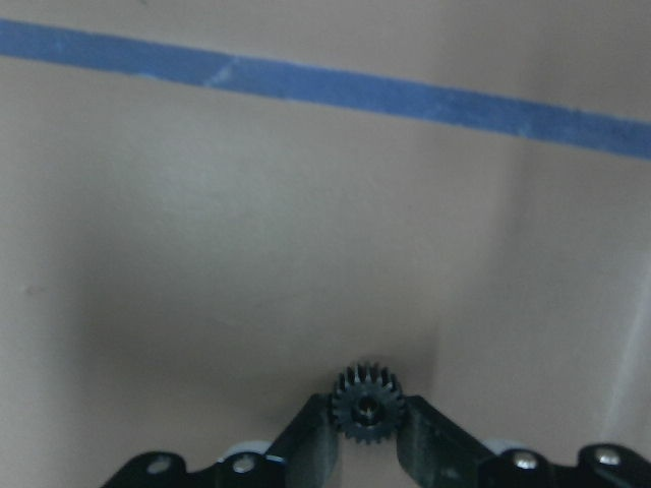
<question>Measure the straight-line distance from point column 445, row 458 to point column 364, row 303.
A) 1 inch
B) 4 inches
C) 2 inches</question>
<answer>C)</answer>
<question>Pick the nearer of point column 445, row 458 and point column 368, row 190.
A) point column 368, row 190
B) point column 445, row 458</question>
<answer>B)</answer>
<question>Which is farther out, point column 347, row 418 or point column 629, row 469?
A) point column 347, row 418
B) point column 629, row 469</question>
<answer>A)</answer>
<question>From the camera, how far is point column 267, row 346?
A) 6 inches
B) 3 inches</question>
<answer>A)</answer>
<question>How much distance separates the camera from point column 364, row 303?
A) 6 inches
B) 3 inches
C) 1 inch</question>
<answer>A)</answer>
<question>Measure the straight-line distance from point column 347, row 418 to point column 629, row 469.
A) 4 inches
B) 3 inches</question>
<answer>B)</answer>
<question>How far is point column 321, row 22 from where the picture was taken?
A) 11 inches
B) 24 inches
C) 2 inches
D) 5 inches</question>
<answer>D)</answer>
